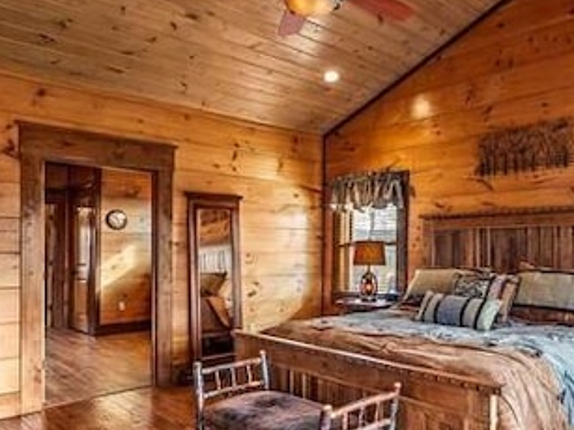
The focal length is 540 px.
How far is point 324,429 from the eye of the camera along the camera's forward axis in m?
2.15

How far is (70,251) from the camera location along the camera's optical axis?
929cm

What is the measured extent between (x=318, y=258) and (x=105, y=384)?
8.67 ft

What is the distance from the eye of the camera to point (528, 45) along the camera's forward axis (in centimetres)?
450

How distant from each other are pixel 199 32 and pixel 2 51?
1417 mm

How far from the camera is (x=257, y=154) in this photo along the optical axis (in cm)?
611

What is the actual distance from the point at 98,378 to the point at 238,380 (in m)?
2.60

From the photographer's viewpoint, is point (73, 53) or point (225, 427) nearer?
point (225, 427)

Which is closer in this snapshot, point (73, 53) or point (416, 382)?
point (416, 382)

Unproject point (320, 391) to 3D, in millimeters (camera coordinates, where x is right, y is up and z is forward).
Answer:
(197, -994, 2951)

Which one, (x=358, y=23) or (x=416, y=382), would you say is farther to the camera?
(x=358, y=23)

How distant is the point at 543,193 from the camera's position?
4.28m

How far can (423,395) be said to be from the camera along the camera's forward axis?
2364 mm

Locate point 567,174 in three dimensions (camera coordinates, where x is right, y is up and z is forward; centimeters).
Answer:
(230, 33, 413)

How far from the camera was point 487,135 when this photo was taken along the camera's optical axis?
4765mm

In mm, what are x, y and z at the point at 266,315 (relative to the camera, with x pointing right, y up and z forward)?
(-198, -1138, 6091)

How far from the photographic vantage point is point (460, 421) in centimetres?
219

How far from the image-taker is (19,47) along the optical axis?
4.52 meters

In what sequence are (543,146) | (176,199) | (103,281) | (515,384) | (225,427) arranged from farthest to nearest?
(103,281) → (176,199) → (543,146) → (225,427) → (515,384)

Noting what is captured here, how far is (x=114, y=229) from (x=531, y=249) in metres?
6.38

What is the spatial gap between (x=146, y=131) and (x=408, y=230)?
2696 millimetres

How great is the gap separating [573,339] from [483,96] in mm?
2595

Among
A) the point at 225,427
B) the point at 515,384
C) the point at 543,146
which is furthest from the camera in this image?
the point at 543,146
